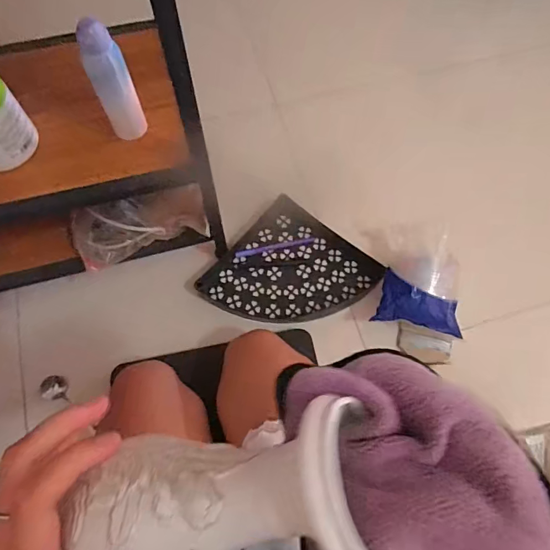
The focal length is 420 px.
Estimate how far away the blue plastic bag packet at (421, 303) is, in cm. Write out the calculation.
Edge pixels: (370, 318), (462, 337)
True span ~ 16.0 cm
Span in pixels = sqrt((462 - 370)**2 + (337 - 318)**2) = 94 px
Distance from the camera = focal length * true span / span in pixels = 420 * 16.0 / 94 = 71.5 cm
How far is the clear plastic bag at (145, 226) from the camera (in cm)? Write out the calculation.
Edge pixels: (72, 242), (205, 212)
True span ~ 21.6 cm
Span in pixels = sqrt((205 - 72)**2 + (242 - 212)**2) = 136 px
Distance from the camera = focal length * true span / span in pixels = 420 * 21.6 / 136 = 66.7 cm
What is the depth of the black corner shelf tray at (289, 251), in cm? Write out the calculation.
Edge pixels: (312, 215), (219, 308)
True span ~ 25.4 cm
Span in pixels = sqrt((312 - 219)**2 + (308 - 215)**2) = 132 px
Distance from the camera = focal length * true span / span in pixels = 420 * 25.4 / 132 = 80.8 cm
